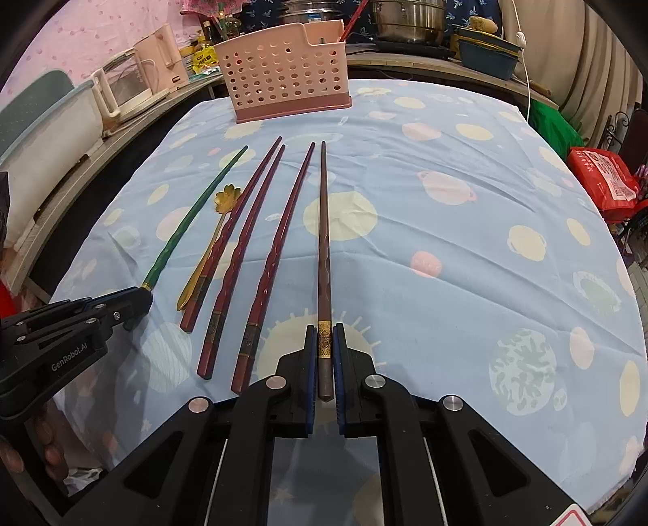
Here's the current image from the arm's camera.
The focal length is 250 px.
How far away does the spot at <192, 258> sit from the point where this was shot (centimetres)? 17.4
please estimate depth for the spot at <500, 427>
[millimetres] 86
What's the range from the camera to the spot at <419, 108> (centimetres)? 29.0
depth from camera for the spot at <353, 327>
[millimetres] 129
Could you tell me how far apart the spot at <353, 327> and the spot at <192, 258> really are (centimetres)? 13.1
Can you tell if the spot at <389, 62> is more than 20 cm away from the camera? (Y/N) Y
